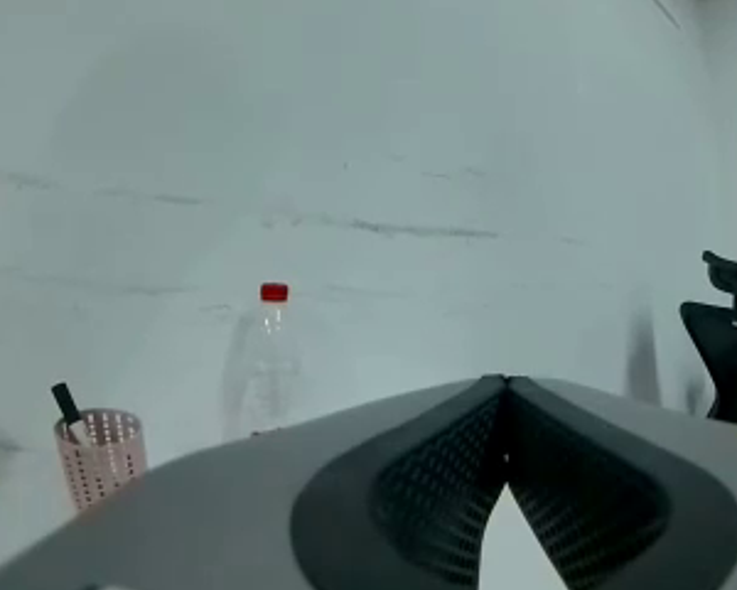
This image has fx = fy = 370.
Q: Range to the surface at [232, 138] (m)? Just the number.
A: 0.467
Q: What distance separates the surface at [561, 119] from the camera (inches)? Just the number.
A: 26.9
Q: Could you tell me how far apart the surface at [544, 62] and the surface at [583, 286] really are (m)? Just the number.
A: 0.537
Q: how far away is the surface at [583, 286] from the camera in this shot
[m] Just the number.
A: 0.765
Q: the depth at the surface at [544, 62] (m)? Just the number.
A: 0.645
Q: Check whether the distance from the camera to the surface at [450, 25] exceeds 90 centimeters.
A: No.
